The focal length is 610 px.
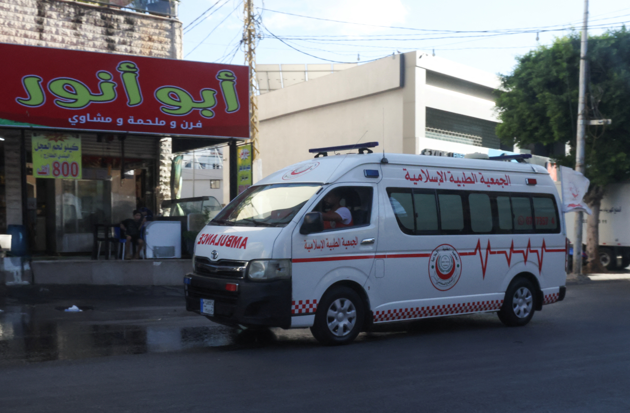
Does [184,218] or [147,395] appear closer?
[147,395]

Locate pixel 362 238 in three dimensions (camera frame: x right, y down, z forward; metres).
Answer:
(0.58, 0.39, 7.40)

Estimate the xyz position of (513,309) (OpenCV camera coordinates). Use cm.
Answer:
(295, 153, 905)

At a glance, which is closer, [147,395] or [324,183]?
[147,395]

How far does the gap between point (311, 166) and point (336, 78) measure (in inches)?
792

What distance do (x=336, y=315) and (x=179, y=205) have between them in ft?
27.8

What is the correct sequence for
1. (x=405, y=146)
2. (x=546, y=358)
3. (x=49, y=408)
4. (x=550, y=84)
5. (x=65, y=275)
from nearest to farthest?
(x=49, y=408)
(x=546, y=358)
(x=65, y=275)
(x=550, y=84)
(x=405, y=146)

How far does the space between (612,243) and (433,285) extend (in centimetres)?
1453

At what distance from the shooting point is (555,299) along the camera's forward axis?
966cm

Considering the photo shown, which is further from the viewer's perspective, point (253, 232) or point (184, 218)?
point (184, 218)

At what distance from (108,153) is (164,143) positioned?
1.45 m

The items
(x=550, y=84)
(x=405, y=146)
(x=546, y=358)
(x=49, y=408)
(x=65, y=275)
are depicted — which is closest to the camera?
(x=49, y=408)

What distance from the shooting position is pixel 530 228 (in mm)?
9297

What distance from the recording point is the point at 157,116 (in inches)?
490

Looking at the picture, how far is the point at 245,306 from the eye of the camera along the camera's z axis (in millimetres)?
6703

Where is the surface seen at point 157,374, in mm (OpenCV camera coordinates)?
(-1501, 1601, 5773)

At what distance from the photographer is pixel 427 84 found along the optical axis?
24781 millimetres

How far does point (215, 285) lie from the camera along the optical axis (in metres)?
7.01

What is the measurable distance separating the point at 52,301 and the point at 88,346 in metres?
3.96

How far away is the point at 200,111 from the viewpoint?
12852 mm

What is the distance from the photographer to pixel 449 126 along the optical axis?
1007 inches

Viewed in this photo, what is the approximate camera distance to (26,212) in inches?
456

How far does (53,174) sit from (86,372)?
7457 mm
